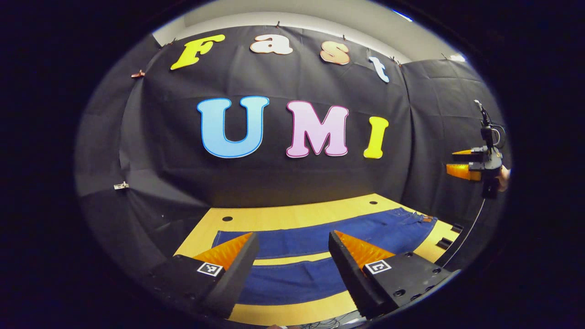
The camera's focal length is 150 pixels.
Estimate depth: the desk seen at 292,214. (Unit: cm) ~68.5 cm
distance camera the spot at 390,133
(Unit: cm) ~80.8 cm
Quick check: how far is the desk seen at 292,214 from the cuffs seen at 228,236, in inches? ~12.9 in
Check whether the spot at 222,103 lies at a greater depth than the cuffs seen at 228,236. Yep
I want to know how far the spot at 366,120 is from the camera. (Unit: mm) ~752 mm
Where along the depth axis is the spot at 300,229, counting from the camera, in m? ~0.547 m
